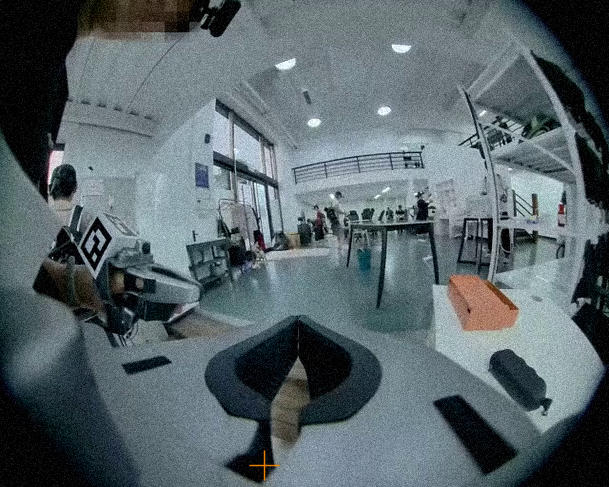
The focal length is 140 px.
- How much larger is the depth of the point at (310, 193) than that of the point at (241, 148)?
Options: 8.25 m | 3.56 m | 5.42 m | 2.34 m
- 2.34 m
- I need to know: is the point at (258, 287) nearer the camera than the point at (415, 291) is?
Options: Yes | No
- No
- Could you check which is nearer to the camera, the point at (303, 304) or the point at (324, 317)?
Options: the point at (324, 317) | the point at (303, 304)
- the point at (324, 317)
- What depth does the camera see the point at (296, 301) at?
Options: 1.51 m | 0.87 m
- 1.51 m
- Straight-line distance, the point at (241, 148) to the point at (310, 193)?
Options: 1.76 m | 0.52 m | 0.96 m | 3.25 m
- 3.25 m
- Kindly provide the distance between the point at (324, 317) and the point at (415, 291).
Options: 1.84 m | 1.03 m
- 1.03 m
